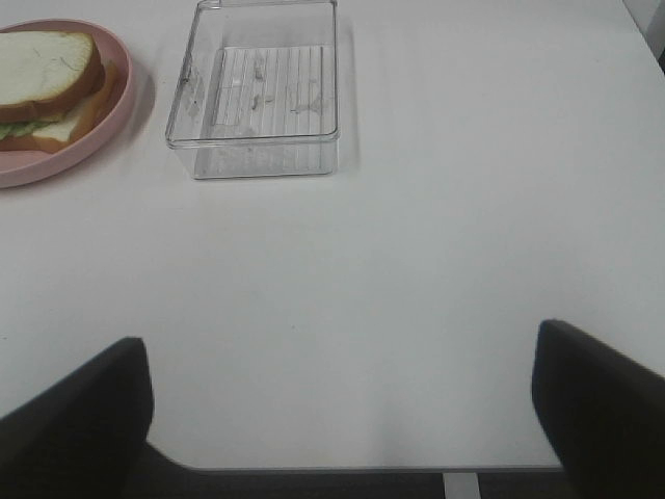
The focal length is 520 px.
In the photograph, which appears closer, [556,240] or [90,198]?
[556,240]

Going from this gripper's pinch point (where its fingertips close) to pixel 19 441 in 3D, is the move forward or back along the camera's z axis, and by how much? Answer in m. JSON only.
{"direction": "back", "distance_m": 0.043}

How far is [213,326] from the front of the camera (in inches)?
14.06

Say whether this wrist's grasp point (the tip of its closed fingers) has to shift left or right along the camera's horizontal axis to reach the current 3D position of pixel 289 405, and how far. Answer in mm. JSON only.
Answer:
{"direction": "left", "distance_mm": 27}

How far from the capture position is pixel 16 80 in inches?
17.19

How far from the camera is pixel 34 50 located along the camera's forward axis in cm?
45.7

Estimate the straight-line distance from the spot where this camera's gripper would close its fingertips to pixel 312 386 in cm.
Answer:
22.1

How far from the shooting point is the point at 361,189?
0.418 m

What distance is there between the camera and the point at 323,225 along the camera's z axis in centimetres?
40.1

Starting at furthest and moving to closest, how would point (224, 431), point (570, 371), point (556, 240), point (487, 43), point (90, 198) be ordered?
point (487, 43) → point (90, 198) → point (556, 240) → point (224, 431) → point (570, 371)

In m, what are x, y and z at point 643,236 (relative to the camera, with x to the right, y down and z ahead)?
(0.225, 0.005, 0.380)

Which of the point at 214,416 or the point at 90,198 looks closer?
the point at 214,416

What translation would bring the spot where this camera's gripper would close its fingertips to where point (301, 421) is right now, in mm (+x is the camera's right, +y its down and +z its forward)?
(-19, 86, 199)

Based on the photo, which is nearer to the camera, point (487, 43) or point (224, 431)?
point (224, 431)

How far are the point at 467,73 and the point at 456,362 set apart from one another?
282 mm

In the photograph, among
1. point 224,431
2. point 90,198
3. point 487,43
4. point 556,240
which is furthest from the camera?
point 487,43

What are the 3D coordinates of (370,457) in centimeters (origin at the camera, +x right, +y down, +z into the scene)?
(2.2, 13.3, 30.6)

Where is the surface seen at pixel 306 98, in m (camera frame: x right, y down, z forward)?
(-0.025, -0.122, 0.482)

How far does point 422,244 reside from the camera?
38.6cm

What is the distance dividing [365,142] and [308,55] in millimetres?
130

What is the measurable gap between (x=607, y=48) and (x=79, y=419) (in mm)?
549

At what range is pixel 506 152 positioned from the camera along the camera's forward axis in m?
0.433

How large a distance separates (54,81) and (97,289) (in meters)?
0.184

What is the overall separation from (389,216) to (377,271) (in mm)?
50

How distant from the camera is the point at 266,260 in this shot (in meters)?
0.385

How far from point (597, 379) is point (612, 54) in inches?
19.37

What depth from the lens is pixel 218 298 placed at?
14.54 inches
